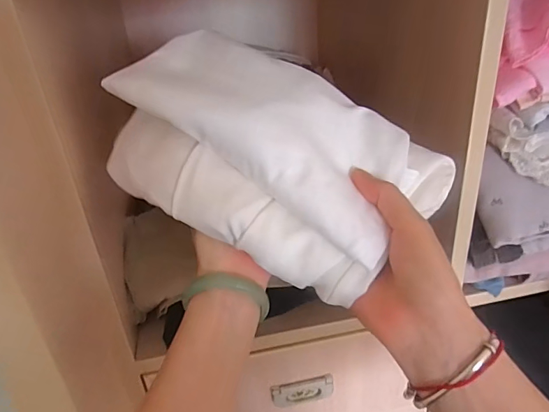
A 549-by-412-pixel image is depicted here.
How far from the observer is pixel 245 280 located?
0.321 metres

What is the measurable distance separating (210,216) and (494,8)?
284 millimetres

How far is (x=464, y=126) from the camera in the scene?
391mm

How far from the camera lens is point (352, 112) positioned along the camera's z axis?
0.330 metres

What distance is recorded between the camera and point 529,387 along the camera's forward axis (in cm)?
24.2

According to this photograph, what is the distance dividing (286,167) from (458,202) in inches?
8.78

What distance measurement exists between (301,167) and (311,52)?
597mm

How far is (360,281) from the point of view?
0.927ft

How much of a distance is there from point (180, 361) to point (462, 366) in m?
0.184

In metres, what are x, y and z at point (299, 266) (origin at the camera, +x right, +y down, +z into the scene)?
(0.018, 0.042, 0.289)

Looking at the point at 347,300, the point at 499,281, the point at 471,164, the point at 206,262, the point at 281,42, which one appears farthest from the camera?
the point at 281,42

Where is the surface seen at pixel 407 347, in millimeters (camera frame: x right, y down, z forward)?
(82, 87, 257)

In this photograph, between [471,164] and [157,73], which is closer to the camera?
[157,73]

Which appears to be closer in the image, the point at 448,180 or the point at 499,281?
the point at 448,180

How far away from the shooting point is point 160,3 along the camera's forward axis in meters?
0.716

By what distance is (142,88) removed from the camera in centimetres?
31.6

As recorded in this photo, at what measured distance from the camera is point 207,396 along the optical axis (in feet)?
0.960

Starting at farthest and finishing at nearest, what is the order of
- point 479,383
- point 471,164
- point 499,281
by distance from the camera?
point 499,281
point 471,164
point 479,383

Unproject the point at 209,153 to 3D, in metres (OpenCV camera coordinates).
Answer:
(-0.049, -0.040, 0.316)

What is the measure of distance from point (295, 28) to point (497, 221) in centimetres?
55.5

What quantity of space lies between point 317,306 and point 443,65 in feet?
0.919

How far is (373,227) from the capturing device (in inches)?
11.00

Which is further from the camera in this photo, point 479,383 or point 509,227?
point 509,227
